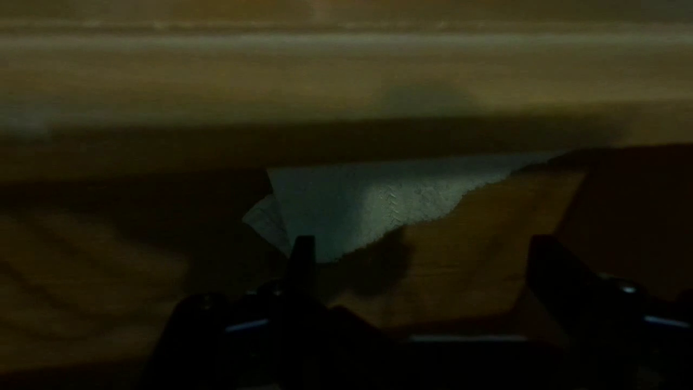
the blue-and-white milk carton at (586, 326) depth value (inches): Not in frame
